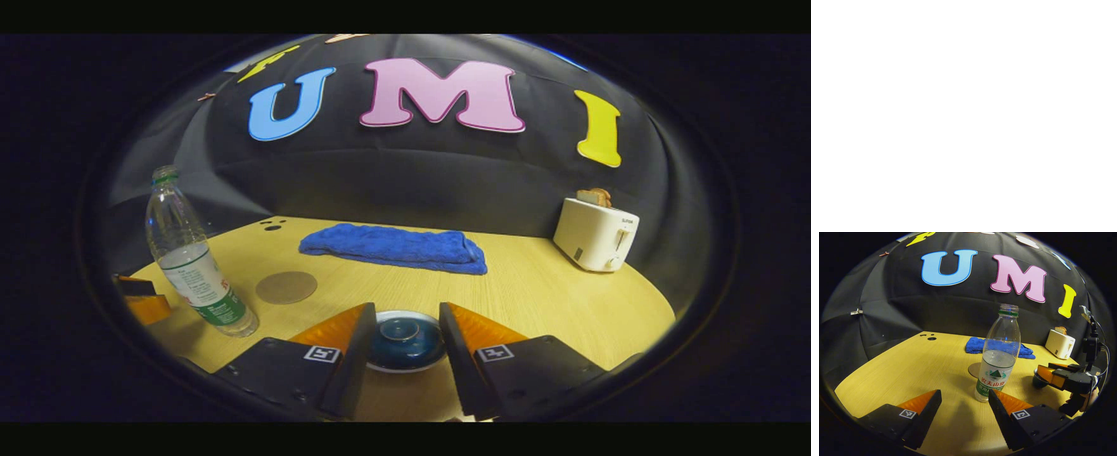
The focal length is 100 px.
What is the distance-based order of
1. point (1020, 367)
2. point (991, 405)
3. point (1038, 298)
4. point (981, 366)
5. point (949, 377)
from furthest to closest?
point (1038, 298) → point (1020, 367) → point (949, 377) → point (981, 366) → point (991, 405)

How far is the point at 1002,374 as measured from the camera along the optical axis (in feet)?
0.509

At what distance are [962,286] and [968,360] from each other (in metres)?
0.425

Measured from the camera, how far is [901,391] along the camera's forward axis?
0.627 feet

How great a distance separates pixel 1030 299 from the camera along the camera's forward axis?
450 millimetres

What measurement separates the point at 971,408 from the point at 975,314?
51.0 centimetres

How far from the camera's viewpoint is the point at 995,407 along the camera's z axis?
101 mm

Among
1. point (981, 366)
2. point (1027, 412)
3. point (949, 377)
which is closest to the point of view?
point (1027, 412)

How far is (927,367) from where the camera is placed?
312 mm

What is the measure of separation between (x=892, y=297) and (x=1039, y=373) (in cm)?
89.4

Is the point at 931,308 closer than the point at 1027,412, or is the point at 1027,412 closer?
the point at 1027,412

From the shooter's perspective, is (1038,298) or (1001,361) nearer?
(1001,361)

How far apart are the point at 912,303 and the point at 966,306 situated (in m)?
0.343

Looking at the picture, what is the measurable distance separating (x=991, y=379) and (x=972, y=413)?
104 mm

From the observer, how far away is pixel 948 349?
454 millimetres

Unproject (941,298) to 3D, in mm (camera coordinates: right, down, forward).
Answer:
(-143, -287, 497)

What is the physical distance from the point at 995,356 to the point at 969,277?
49.5 centimetres

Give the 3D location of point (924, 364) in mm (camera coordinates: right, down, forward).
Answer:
(-150, 83, 322)

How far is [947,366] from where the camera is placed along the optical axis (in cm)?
33.5

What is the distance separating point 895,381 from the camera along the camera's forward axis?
0.705ft

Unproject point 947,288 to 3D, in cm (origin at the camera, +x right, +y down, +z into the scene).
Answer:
(-10.9, -34.2, 45.5)

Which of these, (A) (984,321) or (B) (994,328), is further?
(A) (984,321)

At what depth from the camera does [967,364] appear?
0.354m
